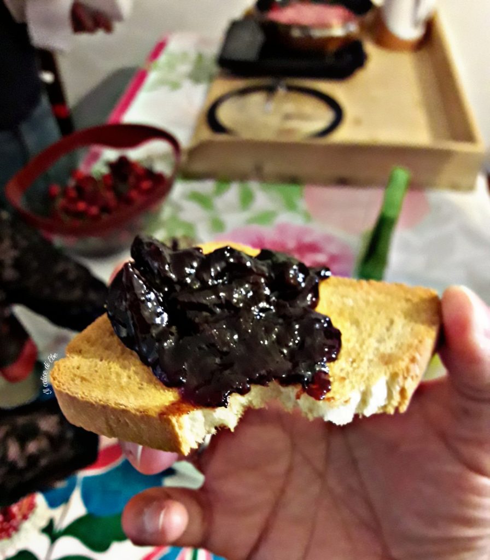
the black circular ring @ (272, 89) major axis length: 187 millimetres
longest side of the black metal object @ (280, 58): 216 millimetres
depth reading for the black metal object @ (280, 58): 1083 millimetres
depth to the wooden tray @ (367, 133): 982 millimetres
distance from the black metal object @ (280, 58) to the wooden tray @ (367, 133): 201 millimetres
